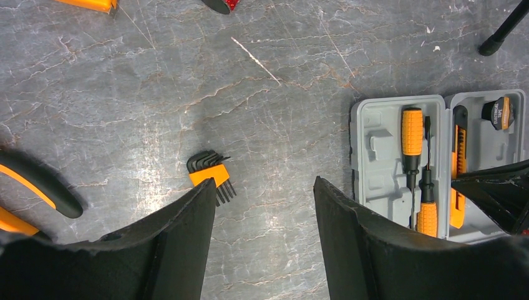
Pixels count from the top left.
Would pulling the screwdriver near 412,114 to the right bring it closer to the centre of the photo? no
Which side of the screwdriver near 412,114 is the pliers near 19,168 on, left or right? left
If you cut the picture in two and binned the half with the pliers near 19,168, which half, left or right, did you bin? left
